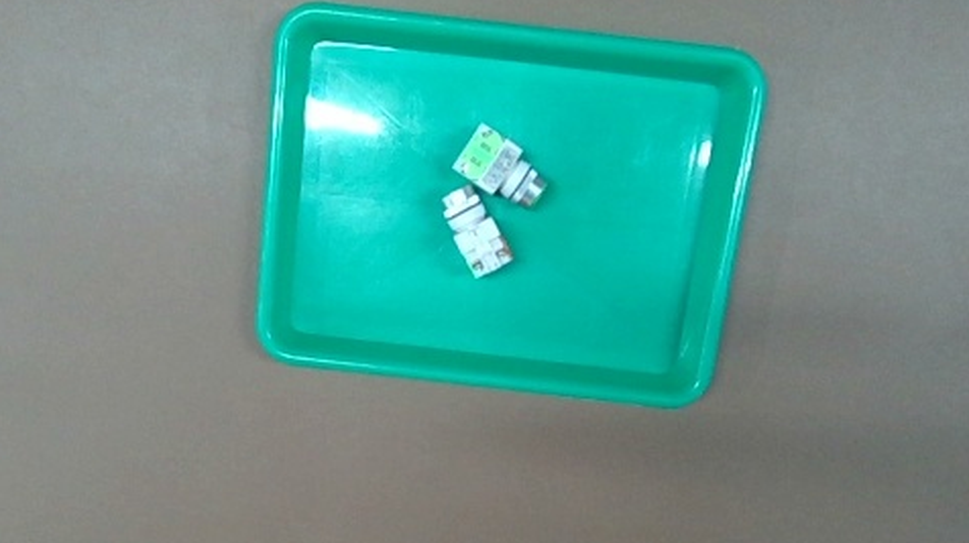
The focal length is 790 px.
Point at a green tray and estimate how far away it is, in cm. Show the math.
Position in the image: (636, 129)
Endpoints: (268, 180), (738, 232)
Size in pixels = sqrt((738 - 268)^2 + (232 - 180)^2) = 473 px
Physical size: about 33.5 cm
Depth = focal length * physical size / size in pixels = 790 * 33.5 / 473 = 56.0 cm
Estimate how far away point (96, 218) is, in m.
0.59
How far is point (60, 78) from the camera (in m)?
0.57
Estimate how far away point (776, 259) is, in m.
0.58
